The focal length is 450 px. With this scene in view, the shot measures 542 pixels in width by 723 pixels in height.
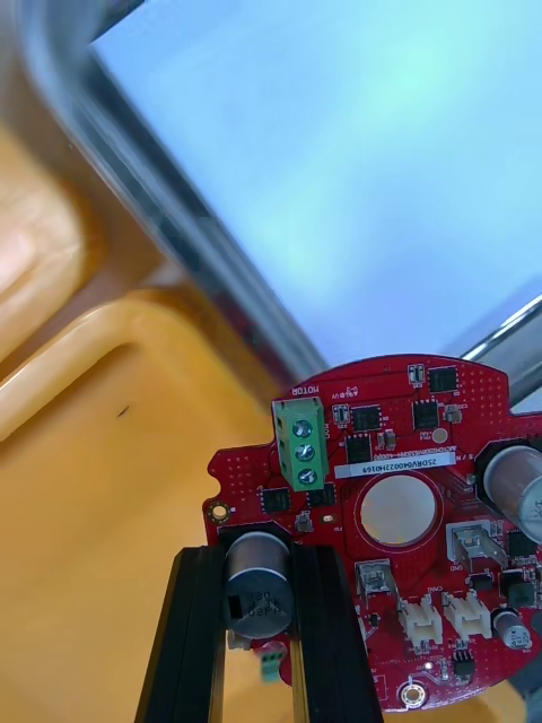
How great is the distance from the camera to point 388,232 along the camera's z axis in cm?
21.0

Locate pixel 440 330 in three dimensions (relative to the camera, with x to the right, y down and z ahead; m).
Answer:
(0.093, -0.010, 0.228)

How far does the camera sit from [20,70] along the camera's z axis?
177 mm

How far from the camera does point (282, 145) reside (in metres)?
0.194

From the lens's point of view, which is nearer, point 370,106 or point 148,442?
point 370,106

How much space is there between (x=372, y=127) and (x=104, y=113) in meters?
0.113

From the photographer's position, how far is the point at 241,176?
0.642 ft

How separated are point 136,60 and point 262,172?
0.067 m

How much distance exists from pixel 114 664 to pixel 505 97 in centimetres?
37.3

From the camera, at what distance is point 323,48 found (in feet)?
0.608

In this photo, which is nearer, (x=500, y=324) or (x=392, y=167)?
(x=392, y=167)

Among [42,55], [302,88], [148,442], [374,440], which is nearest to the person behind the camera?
[374,440]

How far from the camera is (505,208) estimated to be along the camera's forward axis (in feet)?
0.701

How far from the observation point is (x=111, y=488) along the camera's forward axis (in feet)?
0.768

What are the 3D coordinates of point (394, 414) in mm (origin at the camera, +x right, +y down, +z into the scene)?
(33, 15, 108)

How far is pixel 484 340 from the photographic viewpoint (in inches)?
9.06

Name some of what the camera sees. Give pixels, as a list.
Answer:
- round red circuit board [383, 507]

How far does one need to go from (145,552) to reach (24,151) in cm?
21.0
